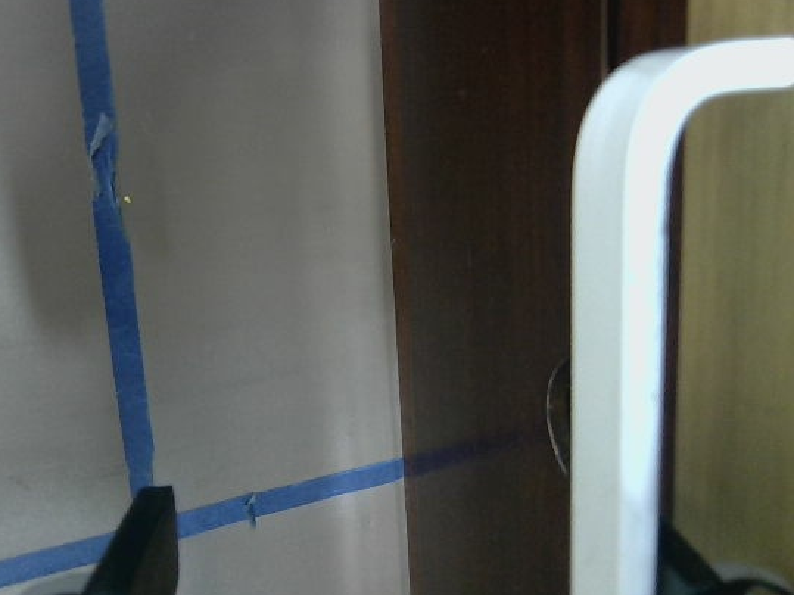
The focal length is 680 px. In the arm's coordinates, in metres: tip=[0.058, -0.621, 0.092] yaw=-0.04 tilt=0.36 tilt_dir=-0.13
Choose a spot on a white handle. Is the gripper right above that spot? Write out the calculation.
White handle: pixel (635, 117)
Spot straight below the gripper: (267, 373)
Error right in the image ≈ 0.027 m
Error up in the image ≈ 0.085 m
Image right, in the arm's axes = (cos(yaw), sin(yaw)) = (cos(-0.04), sin(-0.04)) = (0.999, -0.040)
Image up, in the arm's axes = (-sin(yaw), cos(yaw)) = (0.040, 0.999)
Move = error right × image right + error up × image up = 0.027 × (0.999, -0.040) + 0.085 × (0.040, 0.999) = (0.030, 0.084) m
Goal = tip + move = (0.058, -0.621) + (0.030, 0.084) = (0.088, -0.537) m
Distance to move = √(0.030² + 0.084²) = 0.089 m
Lined up (within 0.02 m)? 0.089 ≥ 0.02, so no
